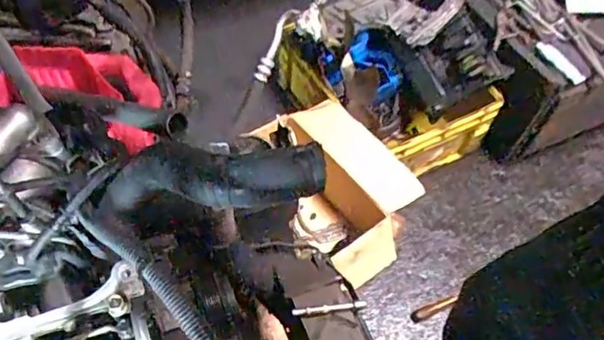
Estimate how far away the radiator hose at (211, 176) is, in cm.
46.7
